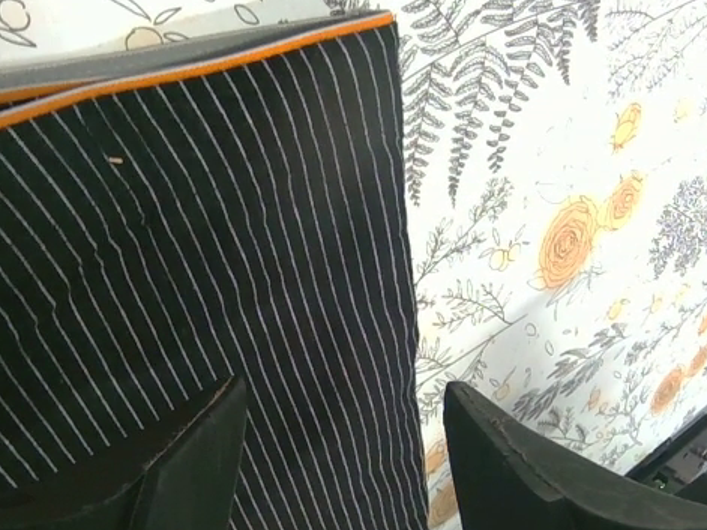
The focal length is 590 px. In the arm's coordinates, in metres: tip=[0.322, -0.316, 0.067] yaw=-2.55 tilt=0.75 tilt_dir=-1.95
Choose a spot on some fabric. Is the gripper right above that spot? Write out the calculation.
Fabric: pixel (101, 248)
Spot straight below the gripper: (267, 334)
Error right in the image ~ -0.043 m
Error up in the image ~ 0.037 m
Image right, in the arm's axes = (cos(yaw), sin(yaw)) = (cos(-2.55), sin(-2.55)) = (-0.830, -0.558)
Image up, in the arm's axes = (-sin(yaw), cos(yaw)) = (0.558, -0.830)
Move = error right * image right + error up * image up = -0.043 * (-0.830, -0.558) + 0.037 * (0.558, -0.830) = (0.056, -0.007) m
Goal = tip + move = (0.322, -0.316) + (0.056, -0.007) = (0.378, -0.323) m
Length of the move = sqrt(0.056**2 + (-0.007)**2) = 0.056 m
Lined up (within 0.02 m)? 0.056 >= 0.02, so no
